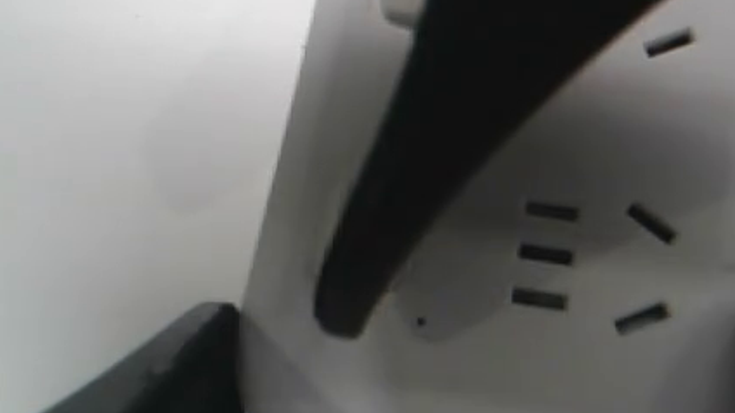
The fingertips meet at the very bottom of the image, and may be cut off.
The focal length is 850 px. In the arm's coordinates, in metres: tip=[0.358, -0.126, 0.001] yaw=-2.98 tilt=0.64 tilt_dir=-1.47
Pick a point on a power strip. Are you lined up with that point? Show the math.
Power strip: pixel (628, 380)
Going straight down, the gripper lands at: (489, 398)
Gap right in the picture ~ 0.018 m
Gap up in the picture ~ 0.002 m
Picture right, in the arm's axes = (cos(yaw), sin(yaw)) = (cos(-2.98), sin(-2.98)) = (-0.987, -0.161)
Picture up, in the arm's axes = (-sin(yaw), cos(yaw)) = (0.161, -0.987)
Move = gap right * picture right + gap up * picture up = 0.018 * (-0.987, -0.161) + 0.002 * (0.161, -0.987) = (-0.017, -0.005) m
Target = tip + move = (0.358, -0.126) + (-0.017, -0.005) = (0.341, -0.131) m
Length of the move = sqrt((-0.017)**2 + (-0.005)**2) = 0.018 m
Lined up (within 0.02 m)? 0.018 < 0.02, so yes
